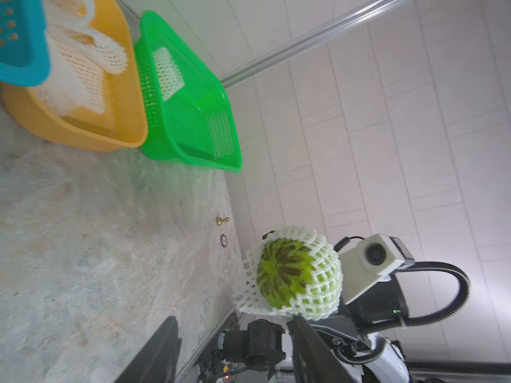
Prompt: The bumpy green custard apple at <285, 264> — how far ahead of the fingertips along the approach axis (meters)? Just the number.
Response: 0.081

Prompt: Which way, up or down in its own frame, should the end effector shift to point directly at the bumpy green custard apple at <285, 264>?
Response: down

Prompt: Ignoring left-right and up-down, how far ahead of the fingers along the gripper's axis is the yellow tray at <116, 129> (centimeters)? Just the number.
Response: 29.5

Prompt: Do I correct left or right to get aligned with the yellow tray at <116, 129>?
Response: left

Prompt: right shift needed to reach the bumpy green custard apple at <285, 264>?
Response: yes

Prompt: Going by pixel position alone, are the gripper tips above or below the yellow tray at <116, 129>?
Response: below

